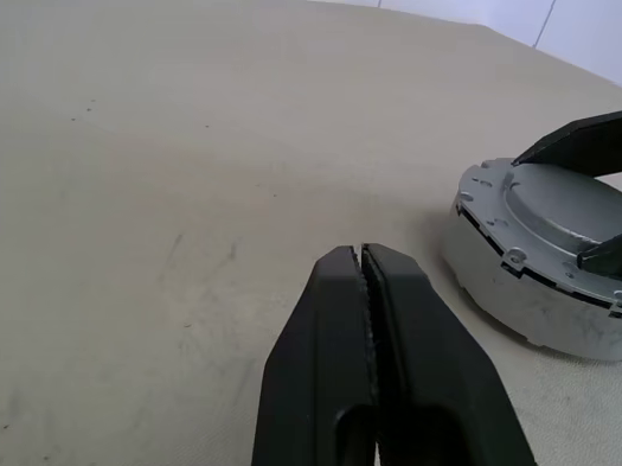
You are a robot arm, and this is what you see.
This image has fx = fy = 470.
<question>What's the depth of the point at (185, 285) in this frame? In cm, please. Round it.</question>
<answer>16cm, roughly.</answer>
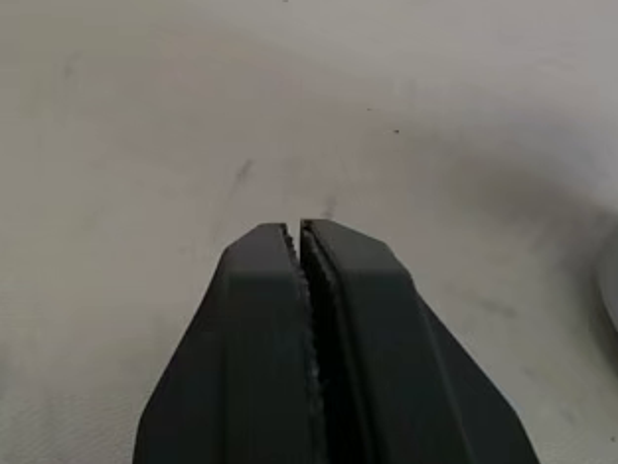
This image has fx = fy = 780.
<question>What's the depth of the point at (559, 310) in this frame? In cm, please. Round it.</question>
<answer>18cm, roughly.</answer>
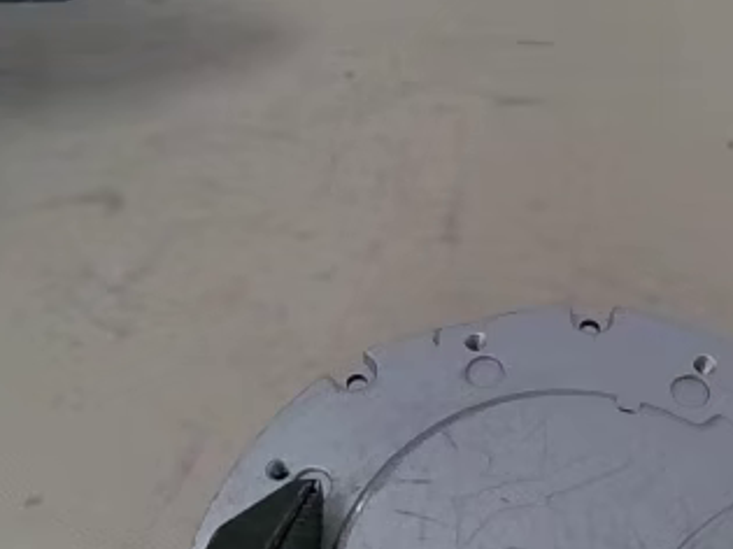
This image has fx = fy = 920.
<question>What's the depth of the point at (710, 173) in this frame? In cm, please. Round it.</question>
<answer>17cm, roughly.</answer>
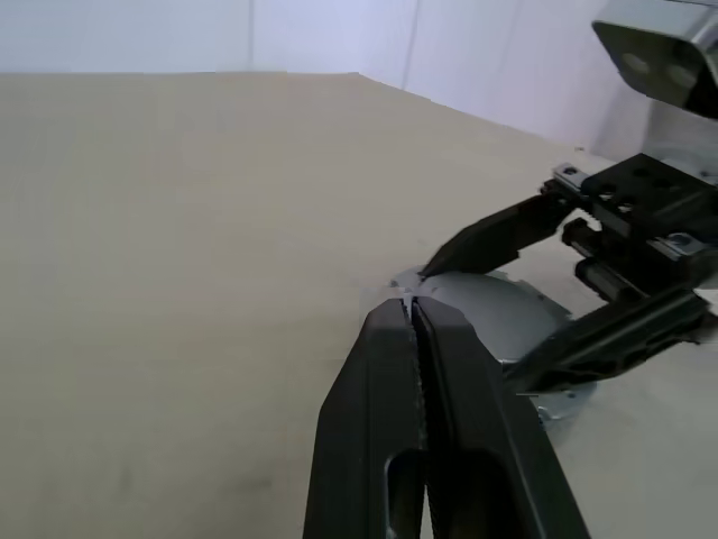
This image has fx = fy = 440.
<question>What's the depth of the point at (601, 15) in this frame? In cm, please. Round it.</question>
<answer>14cm, roughly.</answer>
